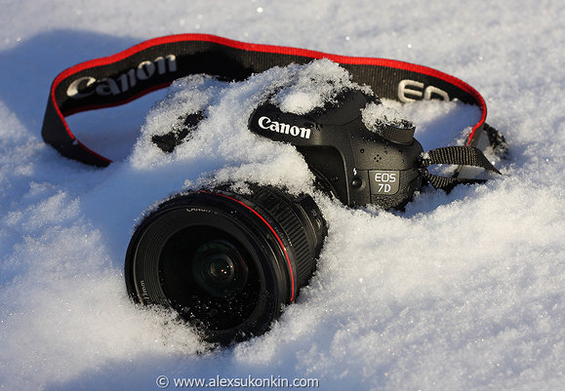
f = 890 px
- Camera distance of the camera strap at (237, 65)?
A) 21.2 centimetres
B) 37.7 centimetres
C) 67.0 centimetres
- C
- Tell me how far into the scene the lens zoom ring at (289, 230) sits, measured from the camera.
A) 46.7 centimetres
B) 85.0 centimetres
- A
- How far is the surface at (237, 28) beyond the surface at (492, 196) as seen from the camera?
A) 9.7 centimetres
B) 20.5 centimetres
C) 43.3 centimetres
D) 91.5 centimetres
- B
- Depth reading at the front lens element at (219, 268)?
A) 49.2 centimetres
B) 29.1 centimetres
C) 82.9 centimetres
D) 139.9 centimetres
- A
- Which one is closer up, the surface at (85, 8) or the dslr camera at (265, 224)?
A) the dslr camera at (265, 224)
B) the surface at (85, 8)
- A
- Along the viewing direction, how far away is the surface at (0, 23)?
A) 214.6 centimetres
B) 74.4 centimetres
C) 126.3 centimetres
- B
